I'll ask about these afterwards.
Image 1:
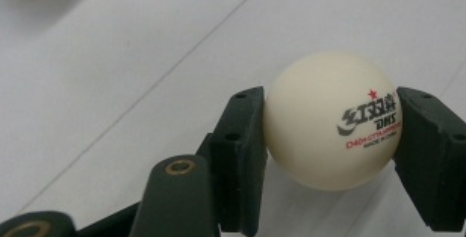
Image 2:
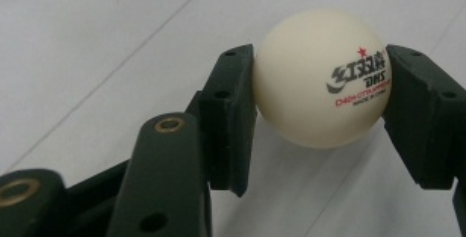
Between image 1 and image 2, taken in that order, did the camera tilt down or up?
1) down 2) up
1
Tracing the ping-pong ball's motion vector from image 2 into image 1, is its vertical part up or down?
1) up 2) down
2
